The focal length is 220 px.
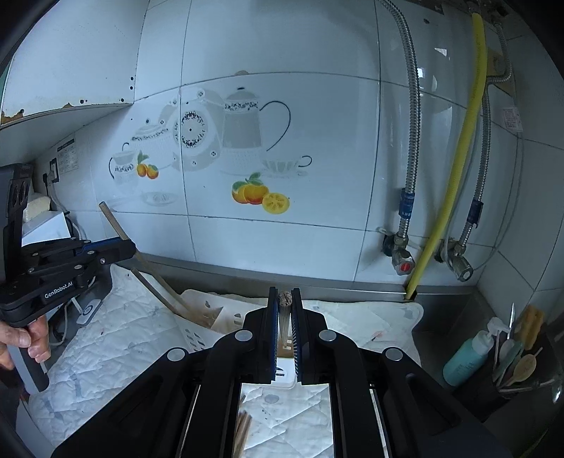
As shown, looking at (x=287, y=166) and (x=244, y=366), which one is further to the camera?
(x=287, y=166)

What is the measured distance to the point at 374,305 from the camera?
14.72 inches

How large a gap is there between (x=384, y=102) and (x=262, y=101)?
18.5 cm

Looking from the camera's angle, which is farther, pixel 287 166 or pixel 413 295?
pixel 413 295

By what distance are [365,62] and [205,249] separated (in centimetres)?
44.9

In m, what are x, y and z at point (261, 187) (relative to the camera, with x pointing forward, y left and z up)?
(0.348, 0.032, 0.085)

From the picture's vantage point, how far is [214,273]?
1.369 feet

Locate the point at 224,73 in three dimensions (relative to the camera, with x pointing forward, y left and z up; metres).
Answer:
(0.265, 0.091, 0.267)

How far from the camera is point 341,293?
0.39 metres

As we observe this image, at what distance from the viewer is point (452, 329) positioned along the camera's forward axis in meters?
0.37

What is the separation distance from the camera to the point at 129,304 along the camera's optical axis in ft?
1.45

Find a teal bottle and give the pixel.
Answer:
[461,363]

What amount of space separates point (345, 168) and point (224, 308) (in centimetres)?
28.6

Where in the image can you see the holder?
(208, 320)

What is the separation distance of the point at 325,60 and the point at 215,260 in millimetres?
419

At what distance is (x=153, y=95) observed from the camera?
290 mm

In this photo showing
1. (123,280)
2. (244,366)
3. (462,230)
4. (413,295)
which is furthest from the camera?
(123,280)

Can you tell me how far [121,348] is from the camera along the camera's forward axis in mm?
324

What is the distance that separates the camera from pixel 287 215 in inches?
14.30

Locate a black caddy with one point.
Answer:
(483, 394)

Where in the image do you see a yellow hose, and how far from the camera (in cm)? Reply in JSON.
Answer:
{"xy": [455, 176], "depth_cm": 22.8}
